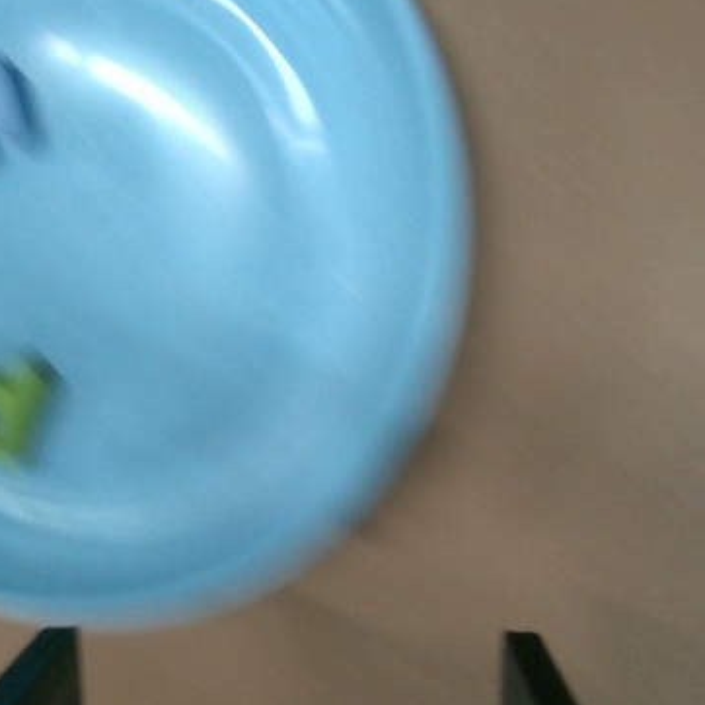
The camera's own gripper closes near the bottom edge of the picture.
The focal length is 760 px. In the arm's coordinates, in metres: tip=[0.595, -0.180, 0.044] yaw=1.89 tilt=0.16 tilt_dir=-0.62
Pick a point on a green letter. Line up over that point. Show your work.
Green letter: at (2, 406)
Going straight down, the gripper lands at: (320, 587)
Gap right in the image ≈ -0.081 m
Gap up in the image ≈ 0.053 m
Image right, in the arm's axes = (cos(yaw), sin(yaw)) = (cos(1.89), sin(1.89)) = (-0.314, 0.949)
Image up, in the arm's axes = (-sin(yaw), cos(yaw)) = (-0.949, -0.314)
Move = gap right × image right + gap up × image up = -0.081 × (-0.314, 0.949) + 0.053 × (-0.949, -0.314) = (-0.025, -0.094) m
Target = tip + move = (0.595, -0.180) + (-0.025, -0.094) = (0.570, -0.274) m
Distance to move = √((-0.025)² + (-0.094)²) = 0.097 m
Lined up to begin with (within 0.02 m)? 0.097 ≥ 0.02, so no
